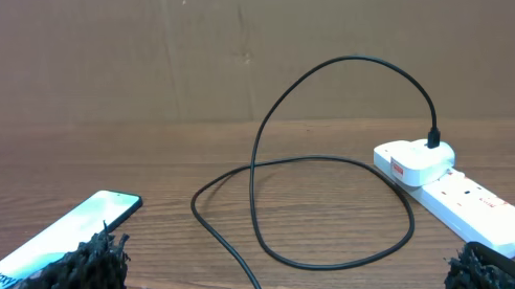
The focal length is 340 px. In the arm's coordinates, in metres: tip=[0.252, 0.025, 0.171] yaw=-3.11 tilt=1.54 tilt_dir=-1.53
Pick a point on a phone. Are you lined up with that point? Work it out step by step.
Phone: pixel (108, 206)
Where the gripper would land if lowered straight down: below the image
Offset right in the image: about -0.248 m
Offset up in the image: about 0.262 m
Image right, in the arm's axes = (cos(yaw), sin(yaw)) = (cos(-3.11), sin(-3.11)) = (-1.000, -0.032)
Image up, in the arm's axes = (-sin(yaw), cos(yaw)) = (0.032, -1.000)
Move = offset right * image right + offset up * image up = -0.248 * (-1.000, -0.032) + 0.262 * (0.032, -1.000) = (0.256, -0.254) m
Target = tip + move = (0.252, 0.025) + (0.256, -0.254) = (0.508, -0.229) m
Distance to move = sqrt(0.256^2 + (-0.254)^2) = 0.361 m
Lined up (within 0.02 m)? 0.361 >= 0.02, so no
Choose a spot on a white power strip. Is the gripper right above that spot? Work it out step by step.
White power strip: pixel (488, 222)
Where the gripper would land if lowered straight down: below the image
Offset right in the image: about 0.172 m
Offset up in the image: about 0.183 m
Image right, in the arm's axes = (cos(yaw), sin(yaw)) = (cos(-3.11), sin(-3.11)) = (-1.000, -0.032)
Image up, in the arm's axes = (-sin(yaw), cos(yaw)) = (0.032, -1.000)
Move = offset right * image right + offset up * image up = 0.172 * (-1.000, -0.032) + 0.183 * (0.032, -1.000) = (-0.166, -0.189) m
Target = tip + move = (0.252, 0.025) + (-0.166, -0.189) = (0.086, -0.164) m
Distance to move = sqrt((-0.166)^2 + (-0.189)^2) = 0.252 m
Lined up (within 0.02 m)? 0.252 >= 0.02, so no
